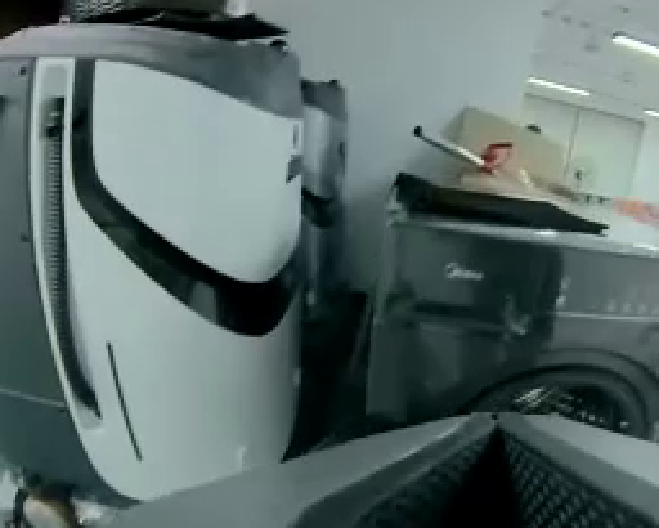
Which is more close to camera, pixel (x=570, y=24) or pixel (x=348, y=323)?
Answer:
pixel (x=348, y=323)
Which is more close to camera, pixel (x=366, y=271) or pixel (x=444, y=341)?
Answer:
pixel (x=444, y=341)
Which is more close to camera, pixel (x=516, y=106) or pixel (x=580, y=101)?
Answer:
pixel (x=516, y=106)
